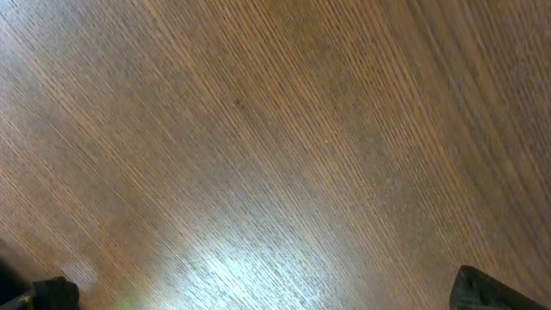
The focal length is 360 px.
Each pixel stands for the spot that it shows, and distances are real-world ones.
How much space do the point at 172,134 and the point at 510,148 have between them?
0.626 ft

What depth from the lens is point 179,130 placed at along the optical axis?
208mm

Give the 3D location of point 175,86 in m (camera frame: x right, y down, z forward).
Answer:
(-0.056, -0.038, 0.197)

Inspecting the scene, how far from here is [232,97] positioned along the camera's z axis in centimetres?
19.9

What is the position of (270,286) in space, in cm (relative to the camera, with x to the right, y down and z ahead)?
(-0.4, 9.4, 25.2)

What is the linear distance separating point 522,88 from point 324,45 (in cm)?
10.4

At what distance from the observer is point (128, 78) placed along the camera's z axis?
0.646ft

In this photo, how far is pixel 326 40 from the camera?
0.18 metres

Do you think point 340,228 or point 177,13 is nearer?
point 177,13

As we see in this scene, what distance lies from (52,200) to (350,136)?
0.20 m

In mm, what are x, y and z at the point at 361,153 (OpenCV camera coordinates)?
(49, -1, 208)

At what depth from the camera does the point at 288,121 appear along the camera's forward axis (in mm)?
203

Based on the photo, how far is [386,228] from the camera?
0.23m

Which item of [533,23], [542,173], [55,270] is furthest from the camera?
[55,270]

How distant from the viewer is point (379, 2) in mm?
177

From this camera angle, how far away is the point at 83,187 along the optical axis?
8.93 inches

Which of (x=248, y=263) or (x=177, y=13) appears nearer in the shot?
(x=177, y=13)

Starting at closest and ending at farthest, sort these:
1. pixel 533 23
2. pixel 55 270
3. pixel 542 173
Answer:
pixel 533 23 → pixel 542 173 → pixel 55 270

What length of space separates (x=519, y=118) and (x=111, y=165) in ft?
0.77

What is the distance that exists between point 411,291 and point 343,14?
186 mm

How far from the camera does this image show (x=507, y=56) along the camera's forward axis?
0.18 meters

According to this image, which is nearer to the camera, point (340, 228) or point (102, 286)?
point (340, 228)

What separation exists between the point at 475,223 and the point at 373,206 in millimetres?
63
